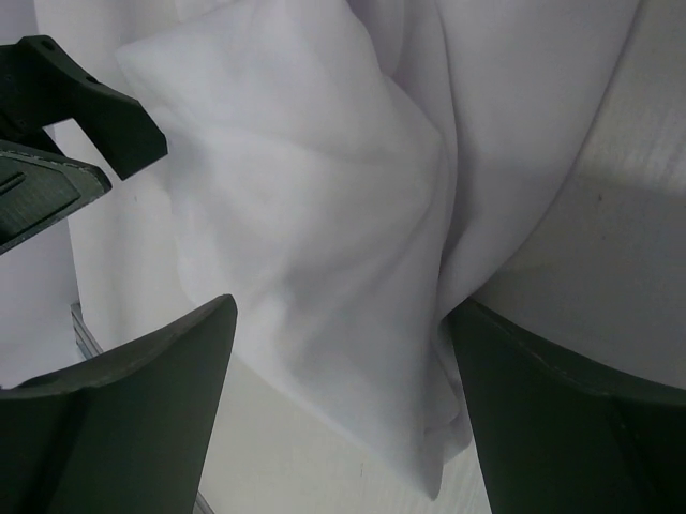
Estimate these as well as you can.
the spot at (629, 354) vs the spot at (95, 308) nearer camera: the spot at (629, 354)
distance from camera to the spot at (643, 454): 5.5cm
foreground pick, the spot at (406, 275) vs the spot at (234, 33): the spot at (406, 275)
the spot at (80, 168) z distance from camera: 19.1cm
